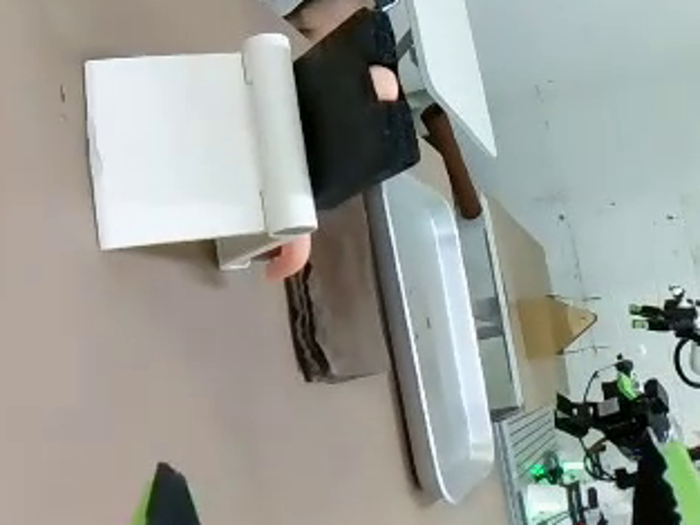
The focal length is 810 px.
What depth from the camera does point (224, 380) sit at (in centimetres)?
48.7

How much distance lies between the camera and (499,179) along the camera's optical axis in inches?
169.92

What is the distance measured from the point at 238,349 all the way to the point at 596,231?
12.483 feet

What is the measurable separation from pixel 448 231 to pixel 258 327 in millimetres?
591

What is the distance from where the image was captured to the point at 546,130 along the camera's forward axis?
13.778ft

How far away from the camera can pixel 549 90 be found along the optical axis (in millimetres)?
4201

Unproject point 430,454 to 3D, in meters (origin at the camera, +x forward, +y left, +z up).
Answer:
(0.764, -0.077, -0.187)

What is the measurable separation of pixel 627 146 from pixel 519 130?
59.4 centimetres

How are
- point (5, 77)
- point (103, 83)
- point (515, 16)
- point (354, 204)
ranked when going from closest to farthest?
1. point (5, 77)
2. point (103, 83)
3. point (354, 204)
4. point (515, 16)

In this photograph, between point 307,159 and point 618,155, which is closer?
point 307,159

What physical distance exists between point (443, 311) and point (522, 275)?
1.610m

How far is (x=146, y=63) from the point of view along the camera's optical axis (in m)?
0.418

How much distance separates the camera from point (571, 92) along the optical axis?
13.598 ft

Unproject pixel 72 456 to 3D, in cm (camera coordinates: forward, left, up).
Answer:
(34.6, 12.7, -8.7)

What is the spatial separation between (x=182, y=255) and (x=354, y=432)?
26.2 cm

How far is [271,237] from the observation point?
0.451 m

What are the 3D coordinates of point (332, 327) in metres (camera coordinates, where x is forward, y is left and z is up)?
(0.641, 0.015, -0.052)

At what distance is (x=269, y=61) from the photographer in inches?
16.52

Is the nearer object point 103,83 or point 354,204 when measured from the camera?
point 103,83

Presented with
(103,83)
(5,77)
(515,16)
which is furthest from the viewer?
(515,16)

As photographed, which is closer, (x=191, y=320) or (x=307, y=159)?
(x=307, y=159)

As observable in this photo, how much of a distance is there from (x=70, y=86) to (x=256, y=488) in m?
0.267

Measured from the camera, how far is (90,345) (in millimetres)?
376
